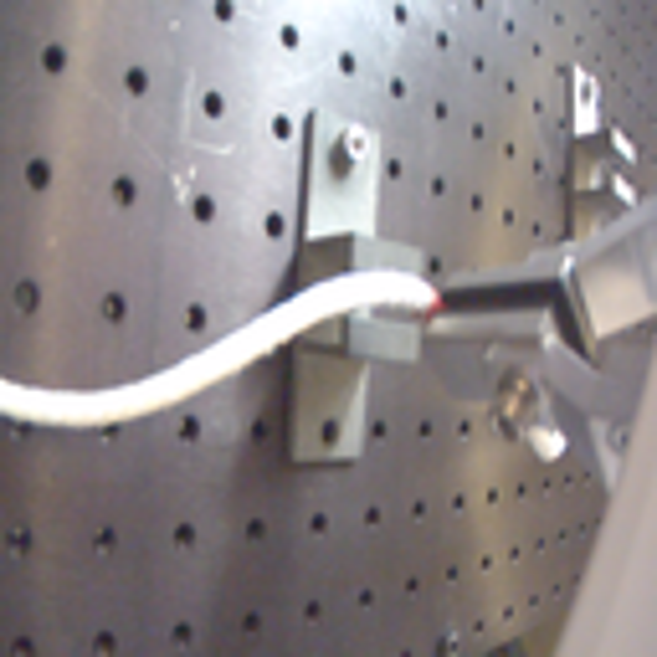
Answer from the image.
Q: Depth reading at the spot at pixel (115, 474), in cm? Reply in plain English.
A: Roughly 14.1cm.
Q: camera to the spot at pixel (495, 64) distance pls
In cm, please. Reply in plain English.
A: Depth: 23.8cm.
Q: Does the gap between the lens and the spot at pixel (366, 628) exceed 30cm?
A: No
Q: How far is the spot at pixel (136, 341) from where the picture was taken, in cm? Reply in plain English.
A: It's about 14.4cm away.
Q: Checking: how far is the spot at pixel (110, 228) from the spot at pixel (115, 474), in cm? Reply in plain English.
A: roughly 5.1cm
